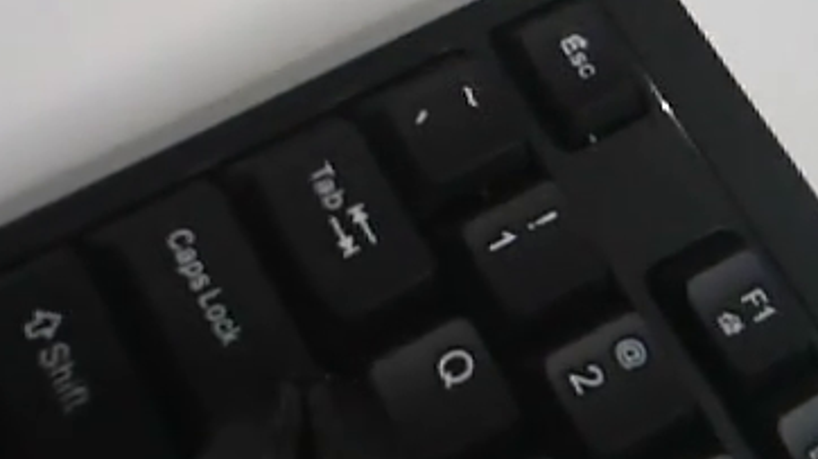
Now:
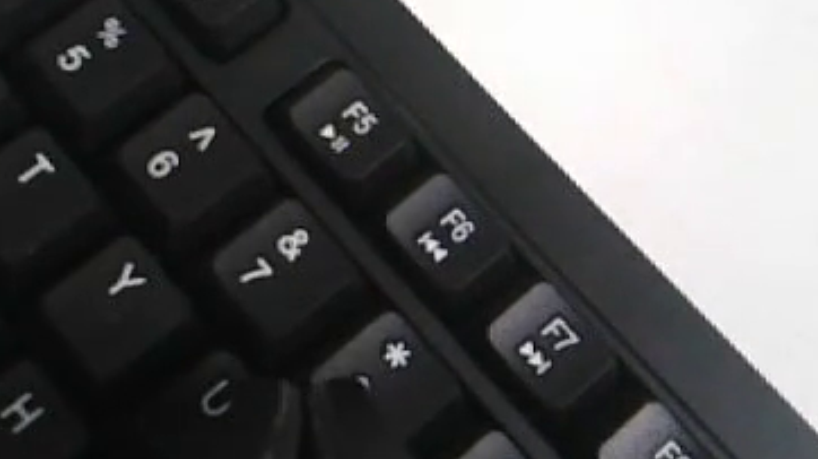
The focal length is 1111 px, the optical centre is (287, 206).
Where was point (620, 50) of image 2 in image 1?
out of view
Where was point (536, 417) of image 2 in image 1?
moved
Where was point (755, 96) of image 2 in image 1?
out of view
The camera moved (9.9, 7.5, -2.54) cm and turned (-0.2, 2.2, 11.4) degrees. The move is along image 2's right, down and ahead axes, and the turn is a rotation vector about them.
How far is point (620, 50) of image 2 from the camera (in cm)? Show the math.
In image 1: out of view, so can't triangulate
Depth by eye ≈ 17.8 cm
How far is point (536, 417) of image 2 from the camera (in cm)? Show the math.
In image 1: it moved, so can't triangulate
Depth by eye ≈ 13.6 cm
